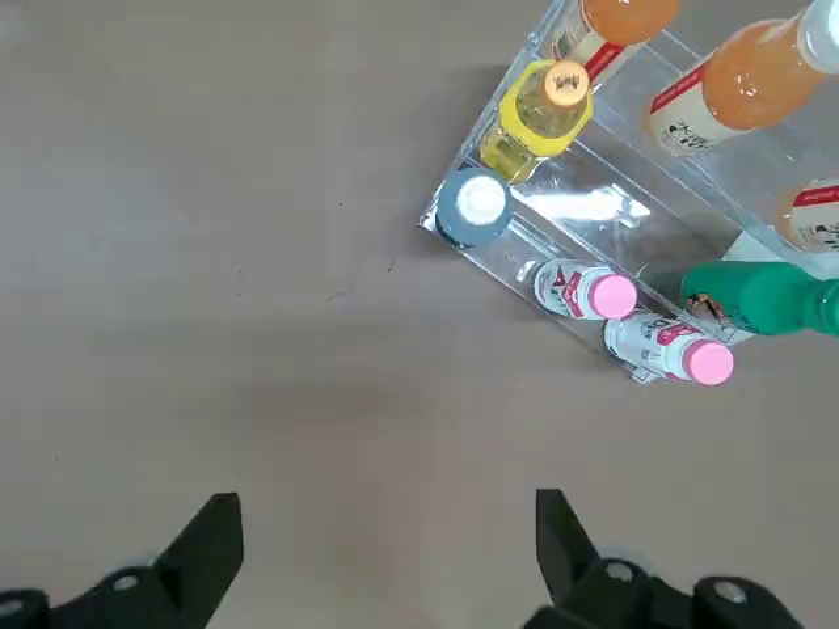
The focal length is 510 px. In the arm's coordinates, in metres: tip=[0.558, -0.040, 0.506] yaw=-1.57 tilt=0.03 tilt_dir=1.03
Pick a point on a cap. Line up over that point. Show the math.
Cap: pixel (705, 361)
Spot straight below the gripper: (425, 319)
Error right in the picture ≈ 0.256 m
Error up in the picture ≈ -0.018 m
Picture right, in the arm's axes = (cos(yaw), sin(yaw)) = (cos(-1.57), sin(-1.57)) = (0.001, -1.000)
Picture up, in the arm's axes = (-sin(yaw), cos(yaw)) = (1.000, 0.001)
Move = error right × picture right + error up × picture up = 0.256 × (0.001, -1.000) + (-0.018) × (1.000, 0.001) = (-0.018, -0.256) m
Target = tip + move = (0.558, -0.040) + (-0.018, -0.256) = (0.540, -0.296) m
Length of the move = √((-0.018)² + (-0.256)²) = 0.257 m
Already lined up (within 0.02 m)? 0.257 ≥ 0.02, so no
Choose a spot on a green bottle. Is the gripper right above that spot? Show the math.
Green bottle: pixel (767, 298)
Spot straight below the gripper: (425, 319)
Error right in the picture ≈ 0.289 m
Error up in the picture ≈ 0.040 m
Picture right, in the arm's axes = (cos(yaw), sin(yaw)) = (cos(-1.57), sin(-1.57)) = (0.001, -1.000)
Picture up, in the arm's axes = (-sin(yaw), cos(yaw)) = (1.000, 0.001)
Move = error right × picture right + error up × picture up = 0.289 × (0.001, -1.000) + 0.040 × (1.000, 0.001) = (0.040, -0.289) m
Target = tip + move = (0.558, -0.040) + (0.040, -0.289) = (0.598, -0.329) m
Length of the move = √(0.040² + (-0.289)²) = 0.292 m
Lined up (within 0.02 m)? 0.292 ≥ 0.02, so no
